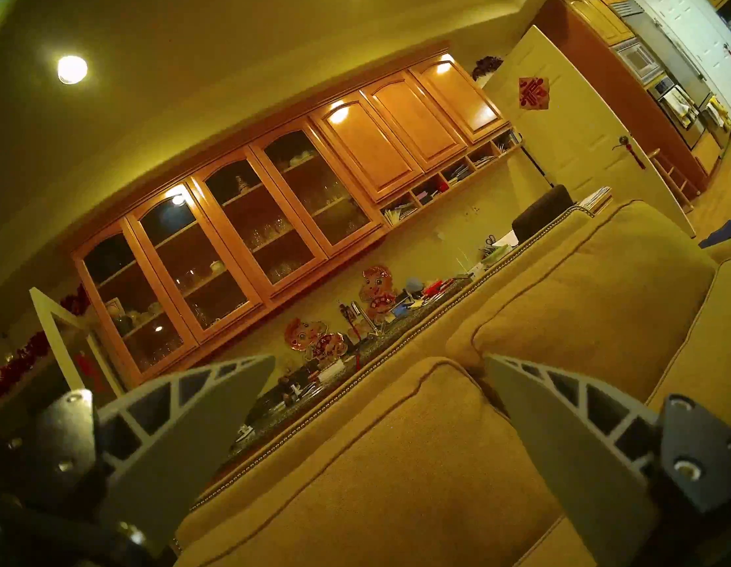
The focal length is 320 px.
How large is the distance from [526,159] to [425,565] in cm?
294.0

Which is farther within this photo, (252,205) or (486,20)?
(486,20)

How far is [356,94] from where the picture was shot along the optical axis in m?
2.14

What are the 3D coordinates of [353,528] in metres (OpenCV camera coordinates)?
(-0.017, 0.336, 0.410)

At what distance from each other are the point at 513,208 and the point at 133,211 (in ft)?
8.79

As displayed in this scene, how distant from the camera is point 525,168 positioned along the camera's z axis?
100.79 inches

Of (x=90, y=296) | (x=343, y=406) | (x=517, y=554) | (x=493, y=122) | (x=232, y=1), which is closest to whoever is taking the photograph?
(x=517, y=554)

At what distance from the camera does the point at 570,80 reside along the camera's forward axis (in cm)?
202.4

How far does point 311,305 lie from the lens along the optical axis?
2.14 metres

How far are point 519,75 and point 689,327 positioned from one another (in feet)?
8.71

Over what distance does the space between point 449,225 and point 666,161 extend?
222.1 centimetres

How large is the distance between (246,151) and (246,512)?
6.496ft

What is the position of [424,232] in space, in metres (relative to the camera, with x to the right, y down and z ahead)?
(0.439, -0.371, 2.320)

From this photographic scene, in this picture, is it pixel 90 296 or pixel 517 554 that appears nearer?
pixel 517 554

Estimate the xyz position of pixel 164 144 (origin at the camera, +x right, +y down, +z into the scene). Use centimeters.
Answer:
(-119.5, -81.4, 174.6)

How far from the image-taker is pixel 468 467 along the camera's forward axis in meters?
0.43

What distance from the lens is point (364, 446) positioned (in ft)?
1.59

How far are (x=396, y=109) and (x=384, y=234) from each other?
0.95m

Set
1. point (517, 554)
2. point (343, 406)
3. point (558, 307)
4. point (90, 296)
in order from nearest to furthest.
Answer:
point (517, 554) < point (558, 307) < point (343, 406) < point (90, 296)

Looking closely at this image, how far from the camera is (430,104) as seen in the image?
87.43 inches

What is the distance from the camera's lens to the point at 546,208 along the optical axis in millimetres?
1439

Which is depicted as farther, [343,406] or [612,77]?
[612,77]

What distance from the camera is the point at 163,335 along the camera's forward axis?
1750 millimetres
